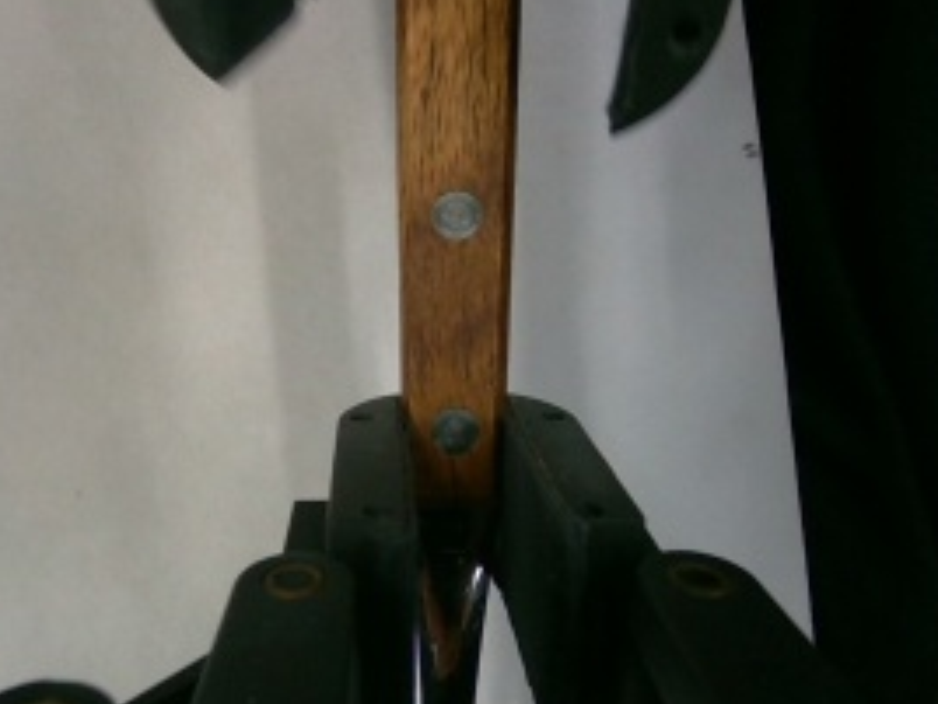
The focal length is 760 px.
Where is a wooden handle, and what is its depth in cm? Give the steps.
Position in the image: (442, 110)
Endpoints: (404, 245), (509, 245)
Size in the image = 509 - 404 = 105 px
Actual size ≈ 1.1 cm
Distance = focal length · actual size / size in the image = 760 · 1.1 / 105 = 8.0 cm
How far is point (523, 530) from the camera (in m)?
0.082
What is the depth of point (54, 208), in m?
0.157
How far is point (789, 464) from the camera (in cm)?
14.6
